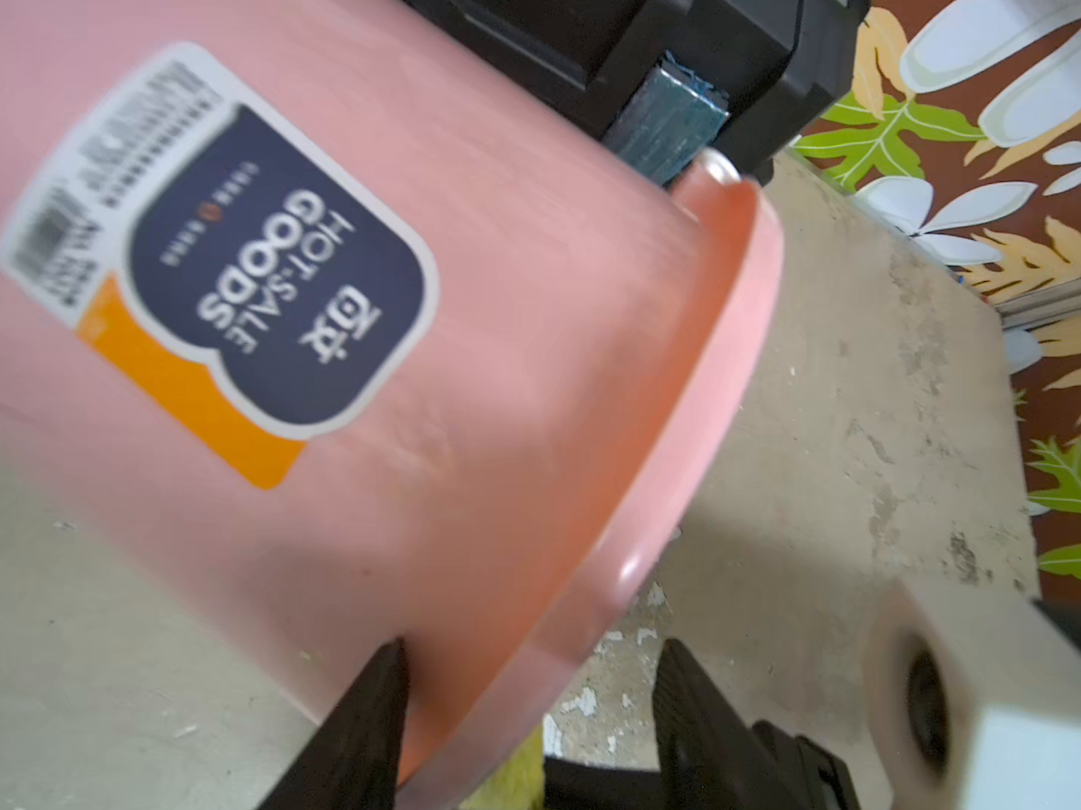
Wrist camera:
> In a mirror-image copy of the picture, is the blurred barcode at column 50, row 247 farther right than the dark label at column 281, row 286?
yes
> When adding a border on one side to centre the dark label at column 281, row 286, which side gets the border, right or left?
left
